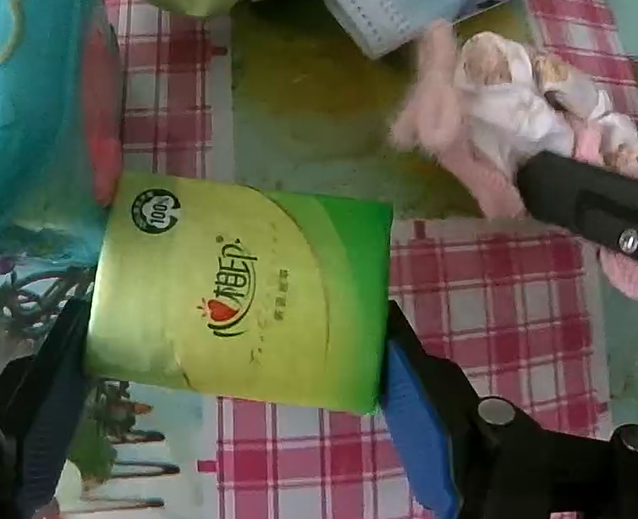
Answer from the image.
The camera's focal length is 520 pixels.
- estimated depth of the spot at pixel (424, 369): 3.8 inches.
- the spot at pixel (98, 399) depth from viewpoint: 5.0 inches.
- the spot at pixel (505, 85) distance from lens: 4.7 inches.
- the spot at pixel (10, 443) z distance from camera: 2.6 inches.
